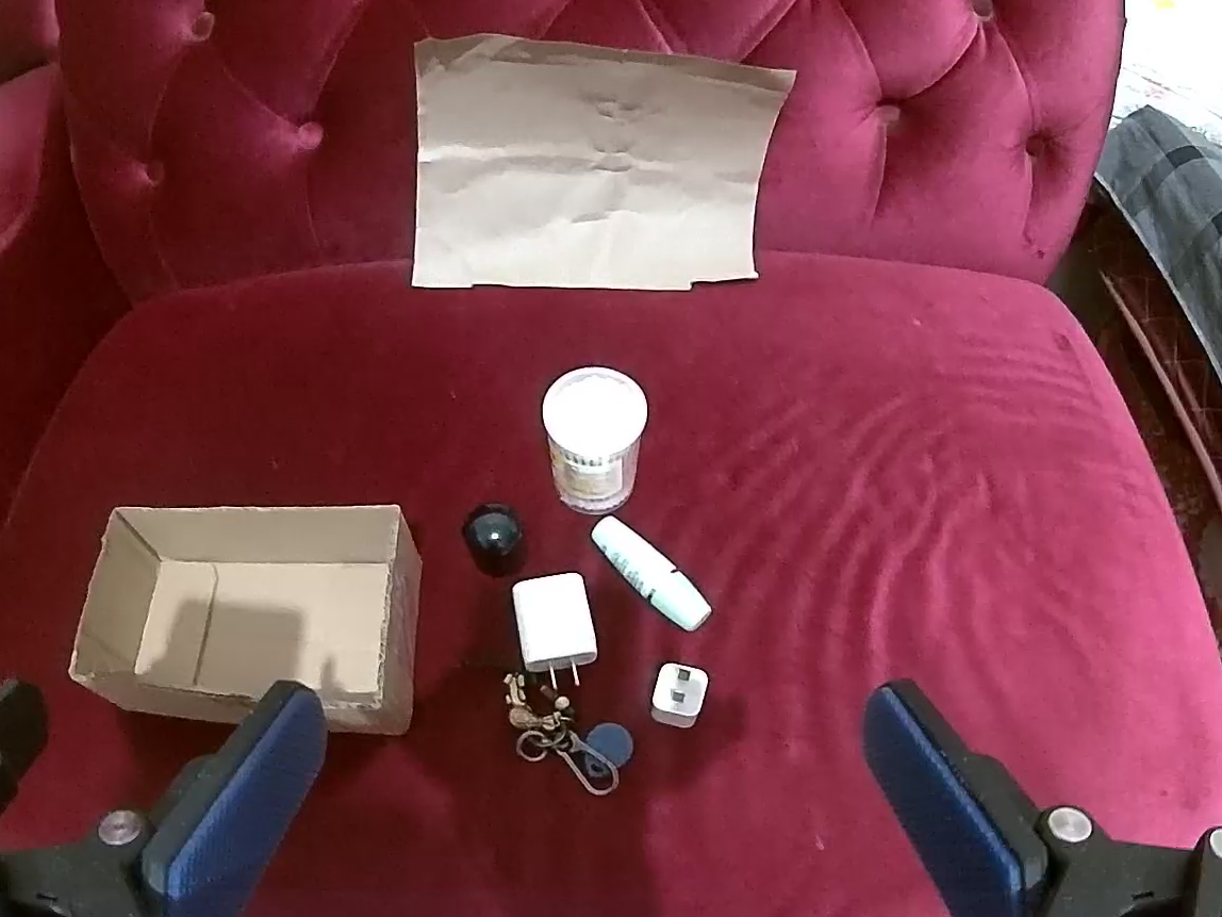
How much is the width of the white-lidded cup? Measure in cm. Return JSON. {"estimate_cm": 5.3}
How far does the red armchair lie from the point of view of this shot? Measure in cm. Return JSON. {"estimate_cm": 45.4}
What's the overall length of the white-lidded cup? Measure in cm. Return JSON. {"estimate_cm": 9.3}
